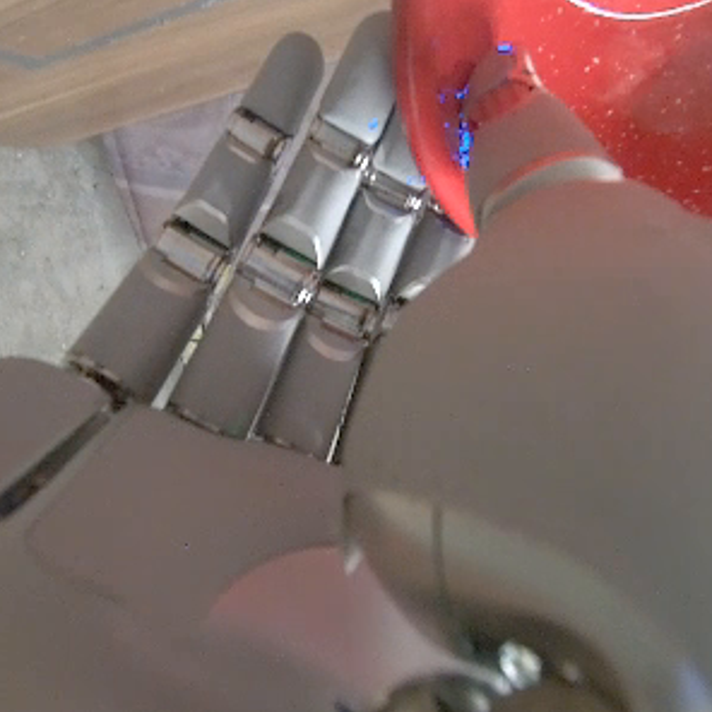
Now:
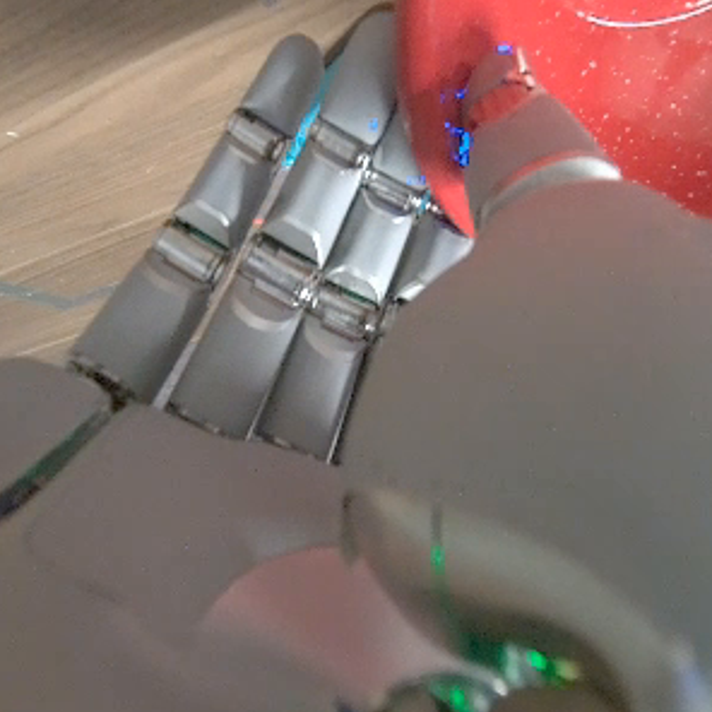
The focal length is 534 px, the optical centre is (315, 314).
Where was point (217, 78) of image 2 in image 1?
out of view
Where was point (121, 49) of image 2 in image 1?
out of view
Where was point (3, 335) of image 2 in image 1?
out of view
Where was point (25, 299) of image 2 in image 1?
out of view
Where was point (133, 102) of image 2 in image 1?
out of view
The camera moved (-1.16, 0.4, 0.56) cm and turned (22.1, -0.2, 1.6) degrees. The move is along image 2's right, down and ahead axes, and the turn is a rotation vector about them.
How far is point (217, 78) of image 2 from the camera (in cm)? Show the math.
Same point in image 1: out of view, so can't triangulate
Estimated depth ≈ 23.7 cm
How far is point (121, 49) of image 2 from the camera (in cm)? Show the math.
Same point in image 1: out of view, so can't triangulate
Estimated depth ≈ 20.9 cm
